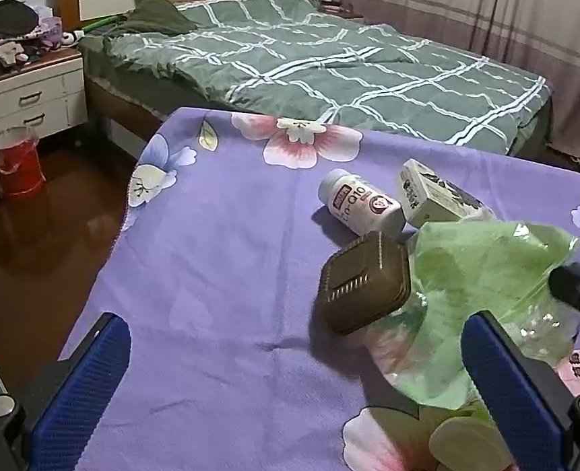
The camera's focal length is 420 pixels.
Operator: Tell me how far into the scene the cluttered nightstand located at 25,93 sits, measured from the camera. (Unit: centimetres) Roughly is fine. Say it as you would aloud.
Robot: One hundred fifty centimetres
Operator: How far is pixel 150,96 from the brown square lid located at 366,284 (centimetres)? Roughly is fine. Say it as you would aloud.
Robot: One hundred forty-two centimetres
Operator: What's the depth of the brown square lid located at 366,284 in this frame (centimetres)? Roughly is fine. Say it as you would aloud.
Robot: Twenty-six centimetres
Operator: Say the depth of the bed located at 329,66. (Unit: centimetres) Roughly is fine. Say it as you would aloud.
Robot: One hundred forty-three centimetres
Operator: What's the camera depth reading for the purple flowered tablecloth located at 214,288 (centimetres)? Roughly is fine. Say it as you would aloud.
Robot: Thirty-two centimetres
Operator: I'm trying to figure out if pixel 302,277 or the thin green plastic bag located at 484,274 is closer to the camera. Which?
Robot: The thin green plastic bag located at 484,274
Operator: Can you see whether the pale round cap located at 470,446 or the red bucket located at 15,163 is farther from the camera?
Robot: The red bucket
